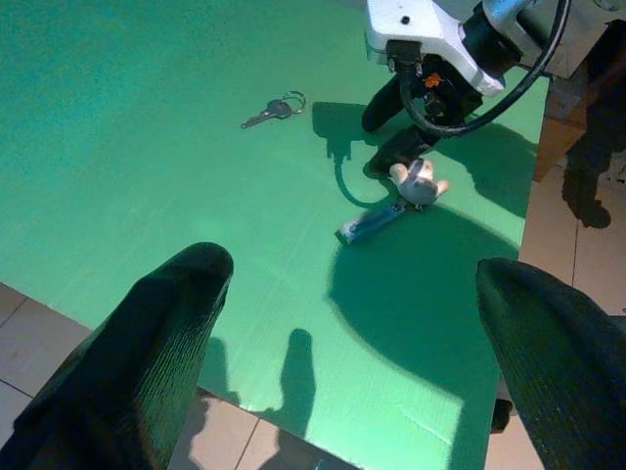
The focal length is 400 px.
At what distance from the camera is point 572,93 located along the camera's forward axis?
2.989 feet

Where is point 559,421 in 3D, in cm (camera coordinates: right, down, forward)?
(4.3, 3.2, 6.9)

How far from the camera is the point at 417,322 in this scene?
280 millimetres

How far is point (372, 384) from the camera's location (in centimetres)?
25.0

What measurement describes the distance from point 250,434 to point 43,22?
2.289 ft

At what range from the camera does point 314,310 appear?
10.60 inches

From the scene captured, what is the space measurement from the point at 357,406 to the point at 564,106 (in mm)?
969

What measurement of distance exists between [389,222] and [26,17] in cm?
41.5

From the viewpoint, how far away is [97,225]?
28.0 cm

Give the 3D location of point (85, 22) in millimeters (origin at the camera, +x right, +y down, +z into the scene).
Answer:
(-236, -219, 405)

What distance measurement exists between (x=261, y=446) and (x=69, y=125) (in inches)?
25.47

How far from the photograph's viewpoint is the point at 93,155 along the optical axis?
1.025ft

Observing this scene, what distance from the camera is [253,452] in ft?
2.420

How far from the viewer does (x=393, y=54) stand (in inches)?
9.62

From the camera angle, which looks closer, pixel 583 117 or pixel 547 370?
pixel 547 370

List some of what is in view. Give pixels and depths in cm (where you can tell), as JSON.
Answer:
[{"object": "ring", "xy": [301, 99]}, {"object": "small pale figure charm", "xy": [419, 181], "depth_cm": 31.8}, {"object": "flat blue tag strap", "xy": [372, 222], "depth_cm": 31.2}]

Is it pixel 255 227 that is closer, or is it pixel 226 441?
pixel 255 227

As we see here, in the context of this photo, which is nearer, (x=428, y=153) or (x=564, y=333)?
(x=564, y=333)
